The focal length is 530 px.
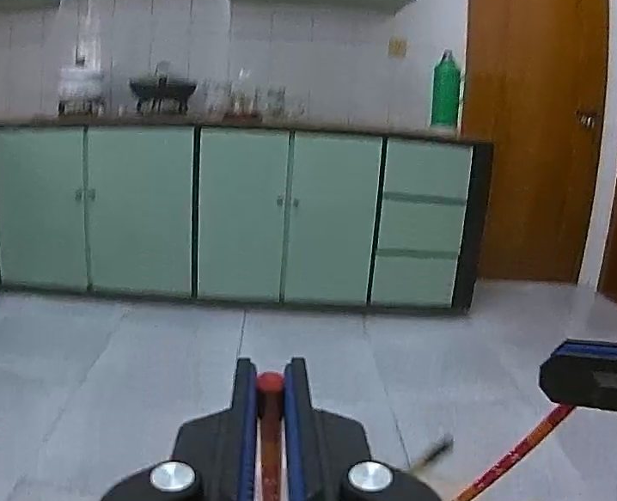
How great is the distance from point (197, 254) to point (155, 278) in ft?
0.69

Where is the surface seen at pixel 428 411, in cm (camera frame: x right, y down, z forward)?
(37.0, 48.8, 153.7)

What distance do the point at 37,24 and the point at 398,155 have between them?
6.275 ft

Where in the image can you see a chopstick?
[268,442]

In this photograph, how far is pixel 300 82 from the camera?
8.024 feet

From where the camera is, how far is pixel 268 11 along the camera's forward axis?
233.7cm

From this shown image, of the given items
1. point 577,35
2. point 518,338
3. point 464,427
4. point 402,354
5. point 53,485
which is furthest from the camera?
point 577,35

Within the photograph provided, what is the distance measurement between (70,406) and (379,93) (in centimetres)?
194.1

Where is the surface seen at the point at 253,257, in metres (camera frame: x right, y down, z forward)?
(-0.222, 0.027, 2.123)

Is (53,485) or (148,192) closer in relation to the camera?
(53,485)

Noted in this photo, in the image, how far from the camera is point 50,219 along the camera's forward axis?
203.8 centimetres

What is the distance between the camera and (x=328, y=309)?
7.366 ft

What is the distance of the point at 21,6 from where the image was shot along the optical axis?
6.951 ft

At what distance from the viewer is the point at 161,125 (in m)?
1.95

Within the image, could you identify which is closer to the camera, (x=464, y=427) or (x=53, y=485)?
(x=53, y=485)

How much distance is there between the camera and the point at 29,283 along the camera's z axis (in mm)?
2118

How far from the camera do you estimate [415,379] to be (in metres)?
1.73

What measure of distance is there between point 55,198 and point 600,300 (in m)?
2.77
